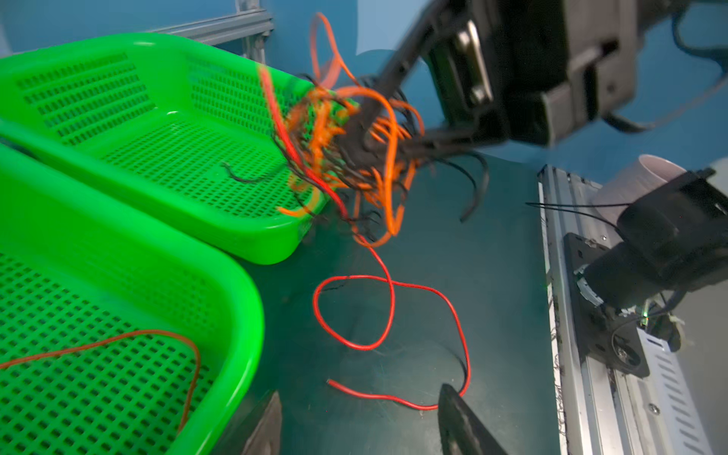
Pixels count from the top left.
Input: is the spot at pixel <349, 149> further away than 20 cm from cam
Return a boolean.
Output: false
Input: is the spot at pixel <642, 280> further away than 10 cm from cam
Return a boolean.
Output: true
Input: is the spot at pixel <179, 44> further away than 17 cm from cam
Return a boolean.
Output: true
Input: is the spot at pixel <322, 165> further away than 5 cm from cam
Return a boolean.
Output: true
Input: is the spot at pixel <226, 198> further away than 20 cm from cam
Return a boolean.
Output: true
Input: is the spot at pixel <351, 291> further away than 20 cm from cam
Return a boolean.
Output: true
